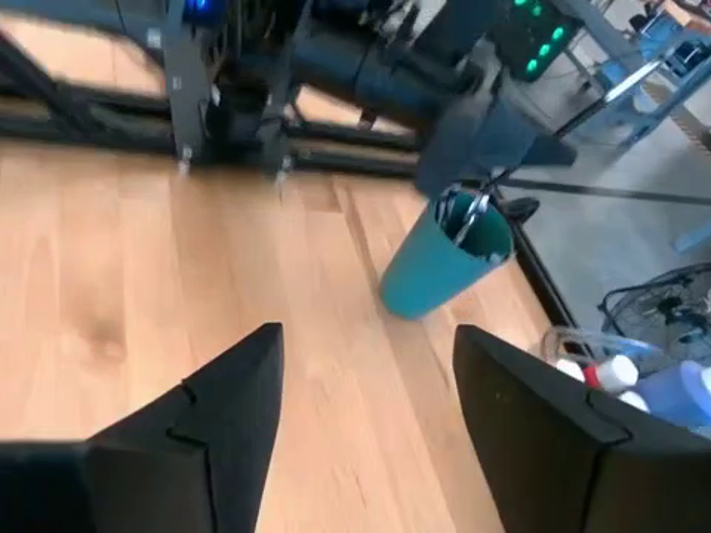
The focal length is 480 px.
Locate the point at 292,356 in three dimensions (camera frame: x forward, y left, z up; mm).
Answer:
(413, 55, -77)

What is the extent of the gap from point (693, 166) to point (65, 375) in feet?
15.210

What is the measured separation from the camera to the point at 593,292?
7.380 feet

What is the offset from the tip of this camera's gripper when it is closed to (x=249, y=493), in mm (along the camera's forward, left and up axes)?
(-32, 22, -19)

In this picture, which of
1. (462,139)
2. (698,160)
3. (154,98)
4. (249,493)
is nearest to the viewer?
(249,493)

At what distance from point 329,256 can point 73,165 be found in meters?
0.256

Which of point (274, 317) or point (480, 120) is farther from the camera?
point (274, 317)

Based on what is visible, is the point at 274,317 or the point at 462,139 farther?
the point at 274,317

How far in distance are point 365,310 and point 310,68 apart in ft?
0.784

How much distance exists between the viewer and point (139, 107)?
1.560 ft

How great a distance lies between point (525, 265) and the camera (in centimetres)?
63.2

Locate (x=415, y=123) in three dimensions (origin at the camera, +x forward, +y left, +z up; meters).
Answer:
(0.333, -0.041, 0.099)

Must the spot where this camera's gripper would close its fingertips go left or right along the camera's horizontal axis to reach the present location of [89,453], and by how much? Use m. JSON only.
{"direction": "left", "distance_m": 0.024}

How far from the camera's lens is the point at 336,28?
0.314 metres

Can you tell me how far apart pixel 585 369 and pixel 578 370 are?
4.2 centimetres

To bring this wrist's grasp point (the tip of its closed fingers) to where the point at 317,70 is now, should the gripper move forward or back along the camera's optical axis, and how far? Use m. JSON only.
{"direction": "forward", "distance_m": 0.211}

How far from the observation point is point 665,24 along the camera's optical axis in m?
2.897

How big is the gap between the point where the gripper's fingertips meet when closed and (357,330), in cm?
35.3

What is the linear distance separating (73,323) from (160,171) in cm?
18.2

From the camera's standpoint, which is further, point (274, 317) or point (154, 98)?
point (154, 98)

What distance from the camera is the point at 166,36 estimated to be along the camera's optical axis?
552 mm

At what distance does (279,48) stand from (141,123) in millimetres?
180

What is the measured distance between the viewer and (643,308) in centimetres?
189.6

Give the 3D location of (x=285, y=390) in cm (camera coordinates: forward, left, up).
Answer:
(39.3, 5.8, -10.1)

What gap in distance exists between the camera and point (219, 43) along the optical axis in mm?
416

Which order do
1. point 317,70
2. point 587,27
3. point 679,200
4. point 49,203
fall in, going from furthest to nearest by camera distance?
1. point 679,200
2. point 587,27
3. point 49,203
4. point 317,70

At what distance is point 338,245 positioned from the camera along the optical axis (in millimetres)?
513
